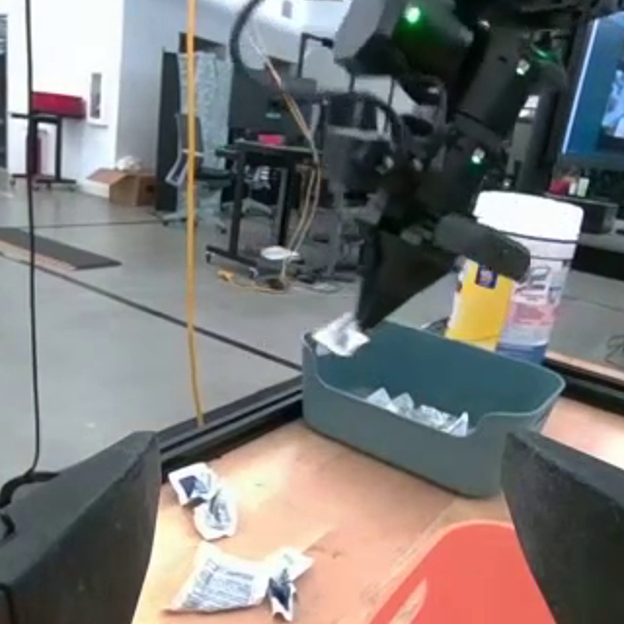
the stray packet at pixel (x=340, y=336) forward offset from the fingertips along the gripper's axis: 36 cm.
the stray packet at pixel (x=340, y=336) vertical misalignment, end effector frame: 10 cm down.
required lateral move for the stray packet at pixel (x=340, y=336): Right.
